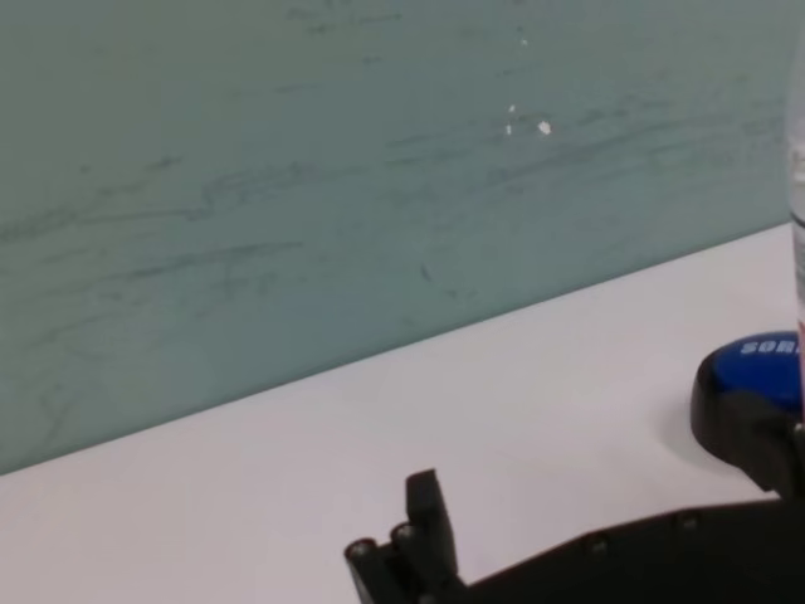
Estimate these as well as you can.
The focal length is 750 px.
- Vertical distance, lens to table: 208 mm.
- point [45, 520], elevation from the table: 0 mm.
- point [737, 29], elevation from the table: 154 mm.
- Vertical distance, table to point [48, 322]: 87 mm.
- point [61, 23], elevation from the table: 247 mm.
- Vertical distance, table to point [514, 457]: 0 mm.
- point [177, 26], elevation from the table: 233 mm.
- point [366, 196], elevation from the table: 110 mm.
